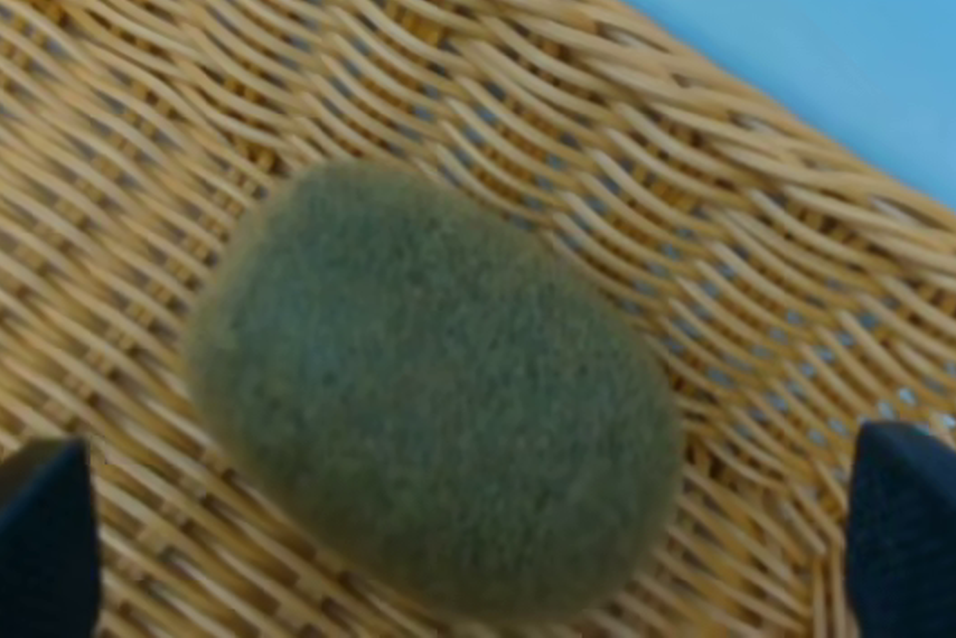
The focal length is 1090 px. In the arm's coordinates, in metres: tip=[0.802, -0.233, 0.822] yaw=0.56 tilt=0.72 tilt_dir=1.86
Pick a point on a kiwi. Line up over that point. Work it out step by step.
Kiwi: at (438, 385)
Where the gripper would land: (422, 502)
Error right in the picture ≈ 0.002 m
Error up in the picture ≈ 0.015 m
Picture right, in the arm's axes = (cos(yaw), sin(yaw)) = (cos(0.56), sin(0.56)) = (0.847, 0.531)
Picture up, in the arm's axes = (-sin(yaw), cos(yaw)) = (-0.531, 0.847)
Move = error right * picture right + error up * picture up = 0.002 * (0.847, 0.531) + 0.015 * (-0.531, 0.847) = (-0.006, 0.014) m
Target = tip + move = (0.802, -0.233) + (-0.006, 0.014) = (0.796, -0.219) m
Length of the move = sqrt((-0.006)^2 + 0.014^2) = 0.015 m
Lined up before moving (within 0.02 m)? 0.015 < 0.02, so yes
